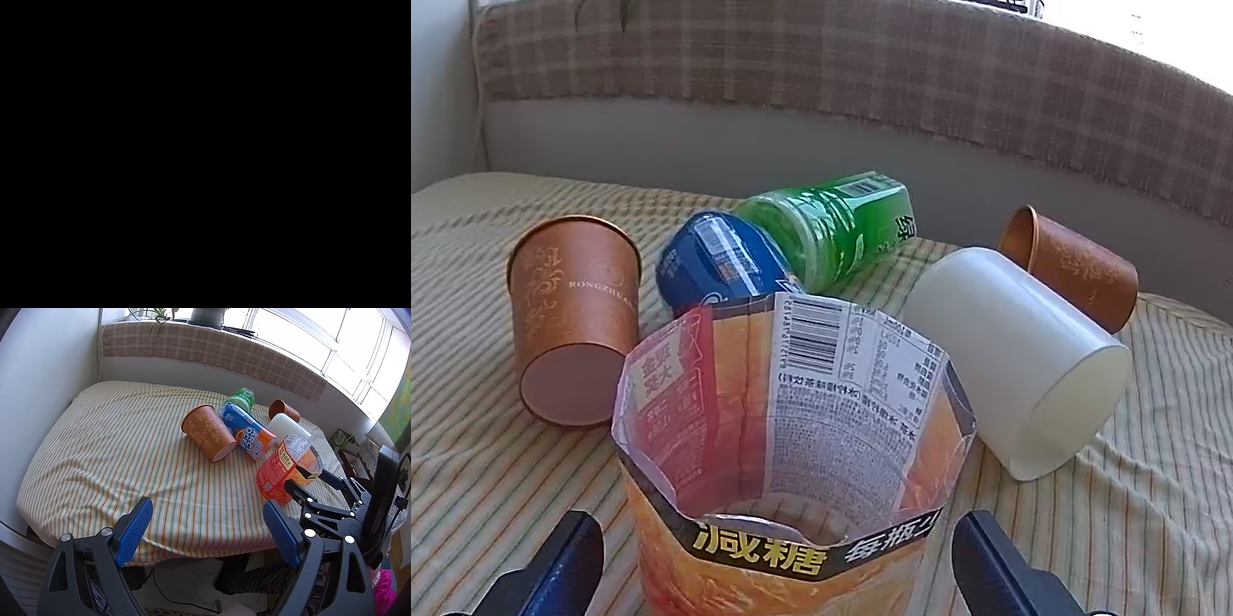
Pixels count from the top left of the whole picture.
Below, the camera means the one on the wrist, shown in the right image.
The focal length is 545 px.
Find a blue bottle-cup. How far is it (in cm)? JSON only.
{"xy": [719, 253], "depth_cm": 23.4}
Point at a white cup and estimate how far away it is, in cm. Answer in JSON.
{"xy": [1026, 361], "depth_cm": 19.1}
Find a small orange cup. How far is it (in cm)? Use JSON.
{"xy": [1070, 262], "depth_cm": 27.6}
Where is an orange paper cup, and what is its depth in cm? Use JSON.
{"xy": [573, 325], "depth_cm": 20.1}
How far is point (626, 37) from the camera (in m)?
0.467
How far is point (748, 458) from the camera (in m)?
0.164
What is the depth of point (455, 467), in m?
0.202
